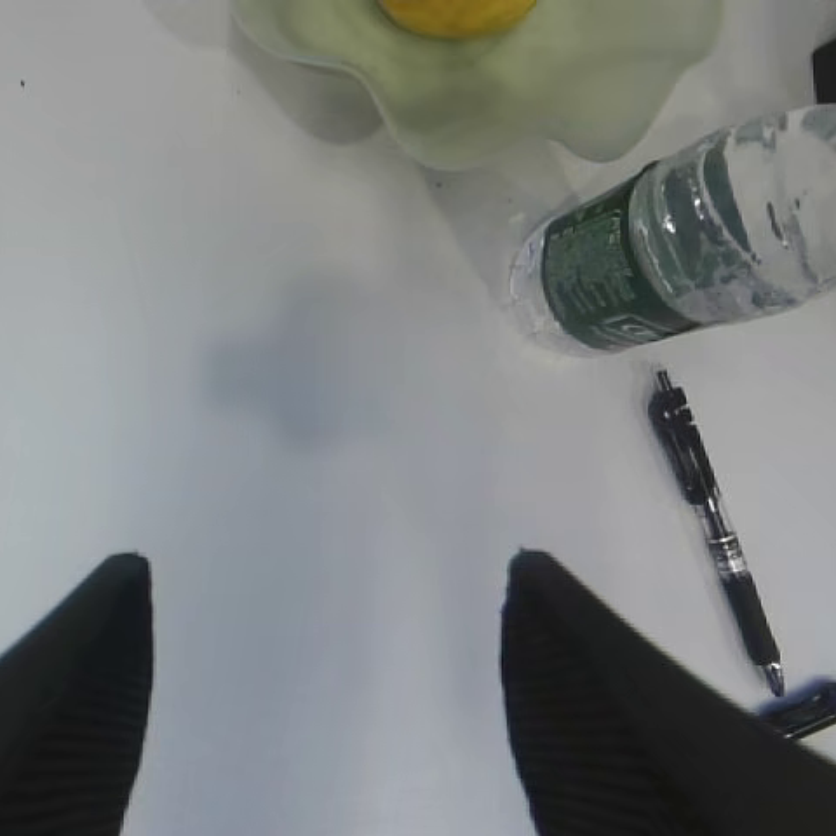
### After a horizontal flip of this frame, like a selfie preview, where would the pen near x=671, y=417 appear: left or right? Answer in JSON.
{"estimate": "left"}

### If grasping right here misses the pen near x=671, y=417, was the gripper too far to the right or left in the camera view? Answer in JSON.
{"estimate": "left"}

